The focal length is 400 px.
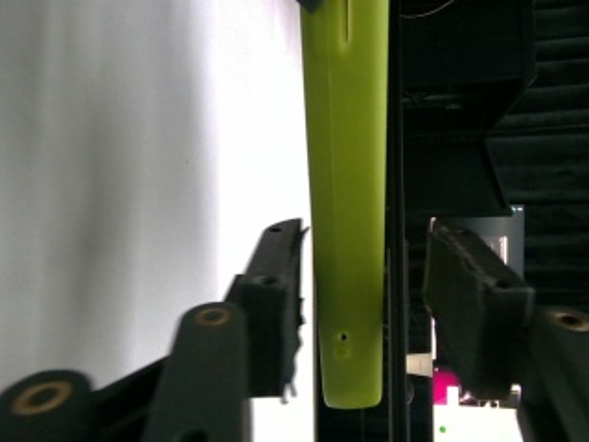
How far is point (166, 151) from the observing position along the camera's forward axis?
176 mm

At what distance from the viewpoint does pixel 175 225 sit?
0.181 metres

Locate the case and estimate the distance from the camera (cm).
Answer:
[350,185], 8.6 cm

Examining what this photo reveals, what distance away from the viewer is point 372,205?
0.286ft

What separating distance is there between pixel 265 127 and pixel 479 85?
1000 millimetres

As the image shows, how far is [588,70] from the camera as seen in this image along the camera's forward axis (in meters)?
1.704

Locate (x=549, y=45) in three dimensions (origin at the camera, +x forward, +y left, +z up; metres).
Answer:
(1.774, -1.194, 0.826)

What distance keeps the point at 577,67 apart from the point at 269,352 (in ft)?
7.250

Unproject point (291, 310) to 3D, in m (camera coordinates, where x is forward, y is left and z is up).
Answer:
(0.081, 0.000, -0.018)

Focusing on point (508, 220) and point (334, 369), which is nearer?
point (334, 369)

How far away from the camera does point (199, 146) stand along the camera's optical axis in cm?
20.2

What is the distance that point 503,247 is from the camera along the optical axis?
1.233 m

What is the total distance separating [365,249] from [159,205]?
0.352ft

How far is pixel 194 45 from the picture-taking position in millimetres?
198

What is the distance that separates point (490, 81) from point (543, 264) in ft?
3.435

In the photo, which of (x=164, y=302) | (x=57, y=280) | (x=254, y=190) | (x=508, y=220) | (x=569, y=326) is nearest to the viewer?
(x=569, y=326)

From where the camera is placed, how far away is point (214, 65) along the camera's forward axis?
21.9cm

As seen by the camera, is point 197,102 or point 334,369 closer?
point 334,369
